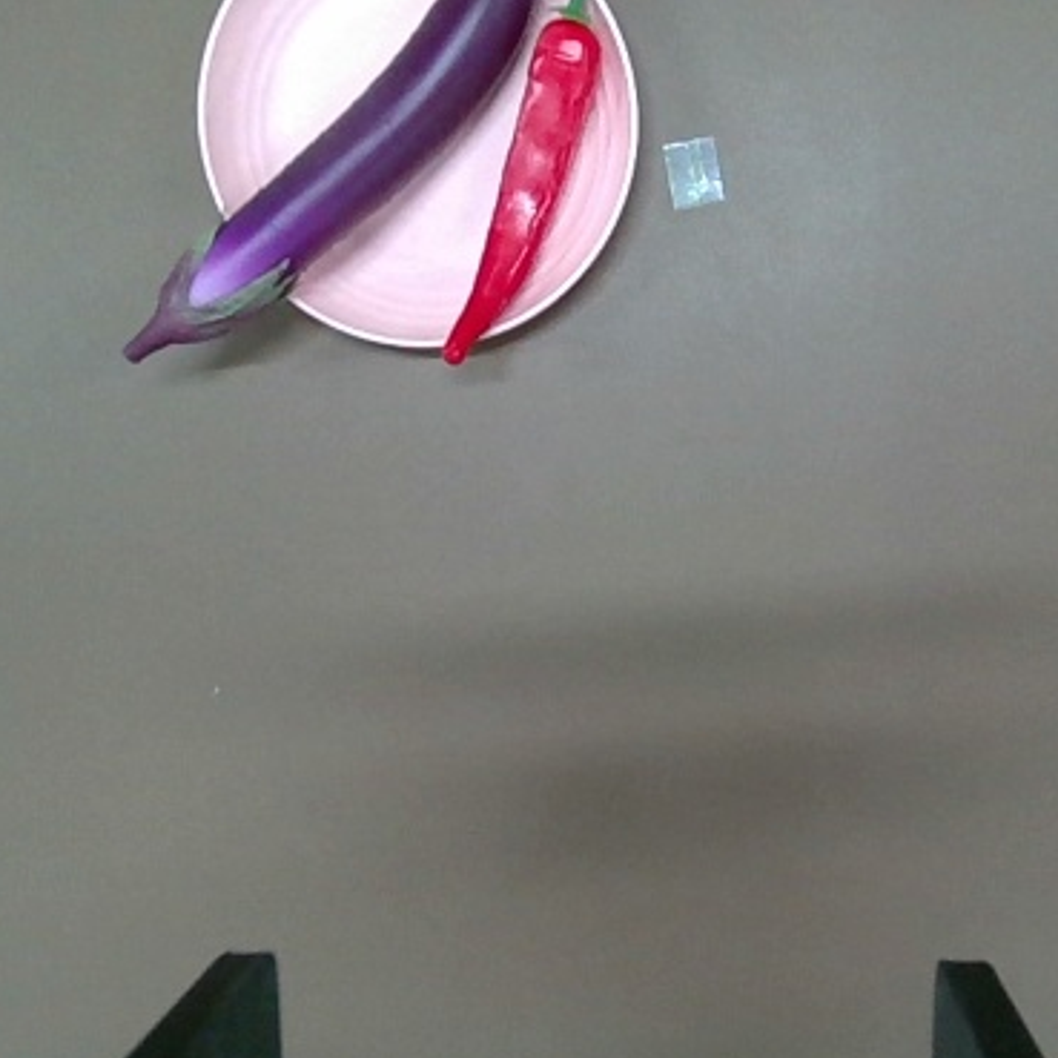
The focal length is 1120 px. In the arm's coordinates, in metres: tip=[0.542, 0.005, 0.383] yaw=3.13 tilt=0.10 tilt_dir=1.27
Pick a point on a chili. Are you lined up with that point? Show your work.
Chili: pixel (569, 53)
Spot straight below the gripper: (685, 539)
Gap right in the image: about -0.048 m
Gap up in the image: about 0.219 m
Image right, in the arm's axes = (cos(yaw), sin(yaw)) = (cos(3.13), sin(3.13)) = (-1.000, 0.012)
Image up, in the arm's axes = (-sin(yaw), cos(yaw)) = (-0.012, -1.000)
Move = gap right * image right + gap up * image up = -0.048 * (-1.000, 0.012) + 0.219 * (-0.012, -1.000) = (0.045, -0.220) m
Goal = tip + move = (0.542, 0.005) + (0.045, -0.220) = (0.587, -0.215) m
Distance to move = sqrt(0.045^2 + (-0.220)^2) = 0.225 m
Lined up (within 0.02 m)? 0.225 >= 0.02, so no
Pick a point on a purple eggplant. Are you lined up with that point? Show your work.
Purple eggplant: pixel (440, 75)
Spot straight below the gripper: (685, 539)
Gap right in the image: about -0.101 m
Gap up in the image: about 0.209 m
Image right, in the arm's axes = (cos(yaw), sin(yaw)) = (cos(3.13), sin(3.13)) = (-1.000, 0.012)
Image up, in the arm's axes = (-sin(yaw), cos(yaw)) = (-0.012, -1.000)
Move = gap right * image right + gap up * image up = -0.101 * (-1.000, 0.012) + 0.209 * (-0.012, -1.000) = (0.098, -0.210) m
Goal = tip + move = (0.542, 0.005) + (0.098, -0.210) = (0.640, -0.205) m
Distance to move = sqrt(0.098^2 + (-0.210)^2) = 0.232 m
Lined up (within 0.02 m)? 0.232 >= 0.02, so no
